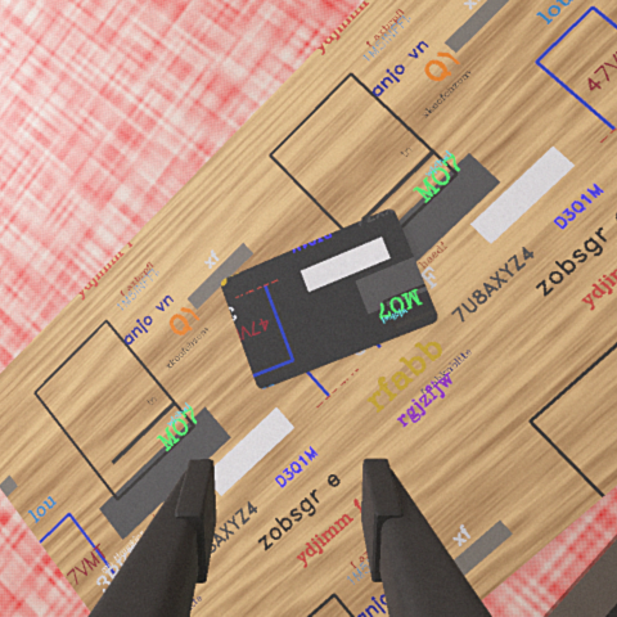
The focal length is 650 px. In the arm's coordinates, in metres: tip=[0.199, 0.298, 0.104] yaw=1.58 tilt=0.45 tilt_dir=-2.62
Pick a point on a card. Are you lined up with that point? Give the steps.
Card: pixel (328, 300)
Spot straight below the gripper: (365, 423)
Gap right in the image ~ -0.016 m
Gap up in the image ~ 0.054 m
Image right, in the arm's axes = (cos(yaw), sin(yaw)) = (cos(1.58), sin(1.58)) = (-0.009, 1.000)
Image up, in the arm's axes = (-sin(yaw), cos(yaw)) = (-1.000, -0.009)
Move = gap right * image right + gap up * image up = -0.016 * (-0.009, 1.000) + 0.054 * (-1.000, -0.009) = (-0.054, -0.016) m
Goal = tip + move = (0.199, 0.298) + (-0.054, -0.016) = (0.145, 0.282) m
Length of the move = sqrt((-0.054)**2 + (-0.016)**2) = 0.056 m
Lined up (within 0.02 m)? 0.056 >= 0.02, so no
